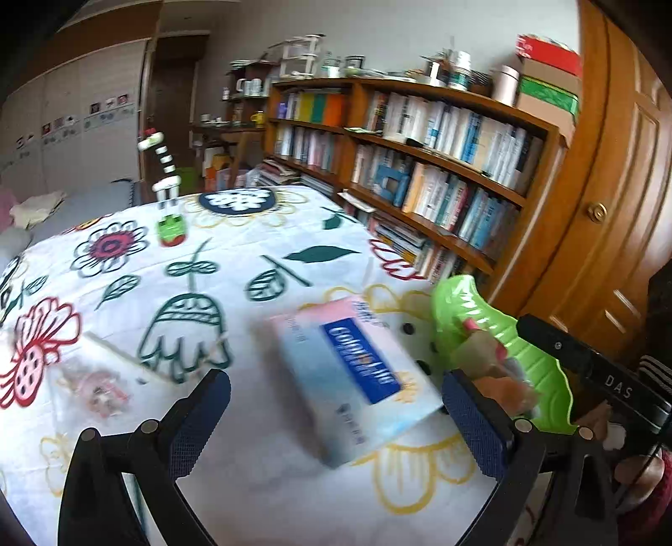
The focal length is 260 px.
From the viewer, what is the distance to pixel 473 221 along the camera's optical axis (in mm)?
796

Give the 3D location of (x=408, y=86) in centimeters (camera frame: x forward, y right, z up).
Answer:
(68.6, 25.5, 76.1)

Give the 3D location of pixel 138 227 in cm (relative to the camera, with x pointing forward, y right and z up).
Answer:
(32.7, -33.3, 11.5)

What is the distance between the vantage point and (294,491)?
0.143 metres

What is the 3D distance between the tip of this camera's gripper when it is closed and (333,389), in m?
0.039

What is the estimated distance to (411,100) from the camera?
77.0 cm

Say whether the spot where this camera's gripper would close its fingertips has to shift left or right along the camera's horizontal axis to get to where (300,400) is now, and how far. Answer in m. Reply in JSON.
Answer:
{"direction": "left", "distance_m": 0.030}

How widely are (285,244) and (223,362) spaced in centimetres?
20.6

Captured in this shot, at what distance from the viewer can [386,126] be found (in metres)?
0.909

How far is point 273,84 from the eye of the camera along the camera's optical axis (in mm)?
1208

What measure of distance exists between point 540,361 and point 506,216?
25.12 inches

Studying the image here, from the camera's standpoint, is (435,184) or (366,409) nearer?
(366,409)

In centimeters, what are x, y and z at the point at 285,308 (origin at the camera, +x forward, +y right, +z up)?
(27.2, -5.5, -1.3)

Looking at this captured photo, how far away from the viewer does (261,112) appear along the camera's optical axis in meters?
1.712

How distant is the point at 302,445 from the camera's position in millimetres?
171

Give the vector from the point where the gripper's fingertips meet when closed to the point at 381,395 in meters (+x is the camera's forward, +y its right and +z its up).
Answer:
(0.031, 0.030, -0.031)

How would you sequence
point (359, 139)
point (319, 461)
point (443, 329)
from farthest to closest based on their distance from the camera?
point (359, 139) → point (443, 329) → point (319, 461)

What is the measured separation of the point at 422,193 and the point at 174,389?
988mm

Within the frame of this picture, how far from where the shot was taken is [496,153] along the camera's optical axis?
2.085 ft

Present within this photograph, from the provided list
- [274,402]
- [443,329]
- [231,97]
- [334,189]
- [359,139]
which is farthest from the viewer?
[231,97]

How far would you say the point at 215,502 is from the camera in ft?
0.396

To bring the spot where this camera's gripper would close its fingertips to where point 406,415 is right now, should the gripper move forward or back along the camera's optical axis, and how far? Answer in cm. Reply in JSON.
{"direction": "forward", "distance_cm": 2.4}

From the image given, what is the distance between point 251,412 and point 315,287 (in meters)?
0.166

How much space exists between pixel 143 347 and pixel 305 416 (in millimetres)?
166

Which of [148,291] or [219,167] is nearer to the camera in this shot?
[148,291]

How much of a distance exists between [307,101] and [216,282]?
146.5cm

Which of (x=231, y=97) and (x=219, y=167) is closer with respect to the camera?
(x=231, y=97)
